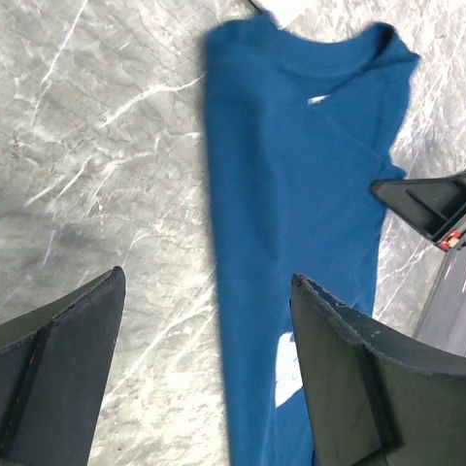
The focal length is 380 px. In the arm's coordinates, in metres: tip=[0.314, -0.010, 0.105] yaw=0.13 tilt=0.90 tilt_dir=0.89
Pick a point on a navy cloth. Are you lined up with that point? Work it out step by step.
Navy cloth: pixel (304, 114)
Spot straight below the gripper: (100, 227)
Offset right in the picture ≈ 0.172 m
Offset up in the picture ≈ 0.063 m
Picture right, in the arm's axes = (cos(yaw), sin(yaw)) = (cos(0.13), sin(0.13)) = (0.992, 0.130)
Picture up, in the arm's axes = (-sin(yaw), cos(yaw)) = (-0.130, 0.992)
Move = offset right · picture right + offset up · picture up = 0.172 · (0.992, 0.130) + 0.063 · (-0.130, 0.992) = (0.162, 0.085) m
Goal = tip + move = (0.314, -0.010) + (0.162, 0.085) = (0.476, 0.075) m
Length of the move = √(0.162² + 0.085²) = 0.183 m
Lined up (within 0.02 m)? 0.183 ≥ 0.02, so no
